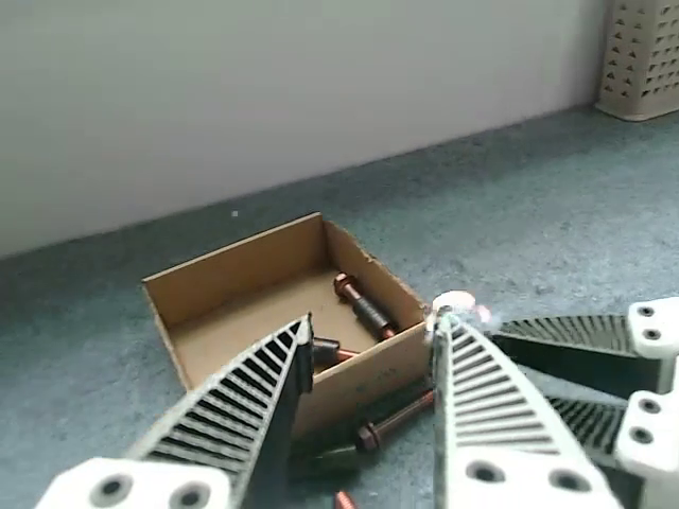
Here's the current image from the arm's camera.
| 3D distance between the spot at (115, 172) and the spot at (341, 169) | 236 millimetres. |
| 3D dist the perforated basket @ (641, 53) to the pale wall @ (265, 95) | 416 millimetres. |
| viewer distance to the perforated basket @ (641, 53) | 530 millimetres. |
| the spot at (659, 285) depth estimate | 368 millimetres. |
